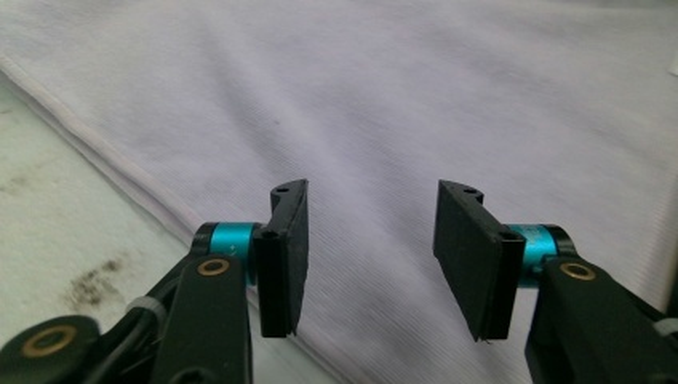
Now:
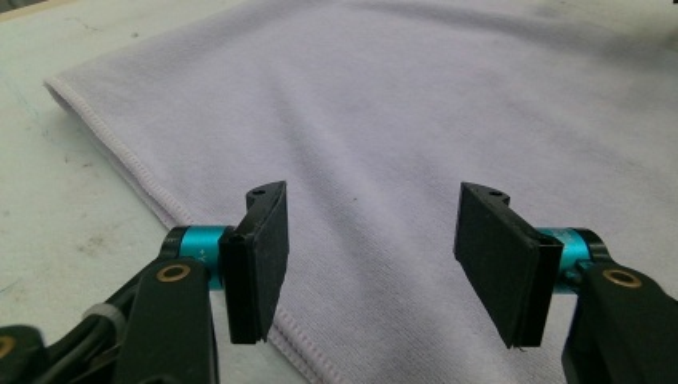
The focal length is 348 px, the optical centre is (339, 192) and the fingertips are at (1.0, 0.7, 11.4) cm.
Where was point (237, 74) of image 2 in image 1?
[166, 20]
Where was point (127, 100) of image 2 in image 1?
[43, 43]
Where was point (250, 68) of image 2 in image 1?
[180, 14]
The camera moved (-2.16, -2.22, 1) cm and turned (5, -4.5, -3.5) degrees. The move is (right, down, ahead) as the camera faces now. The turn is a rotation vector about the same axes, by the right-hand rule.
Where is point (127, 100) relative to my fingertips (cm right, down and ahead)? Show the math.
Same point in image 1: (43, 43)
Lens distortion: small
With the camera's turn undone = (43, 43) rotated by (-5, 4.5, 3.5) degrees = (104, 70)
Disparity in y = 70 − 100 = -30 px
Pixels from centre = 70 − 192 = -122 px
Depth = (focal length × move down − pixels from centre × move ahead) ÷ disparity = (348 × (-2.22) − (-122) × 1) ÷ (-30) = (-772.56 − (-122)) ÷ (-30) = -650.56 ÷ (-30) = 21.7 cm
Right of the camera ≈ -13.4 cm
Down from the camera ≈ -5.8 cm
Offset = (right, down, depth) − fingertips = (-13.4, -5.8, 21.7) − (1.0, 0.7, 11.4) = (-14.4, -6.5, 10.3) cm
Between the fingers? no
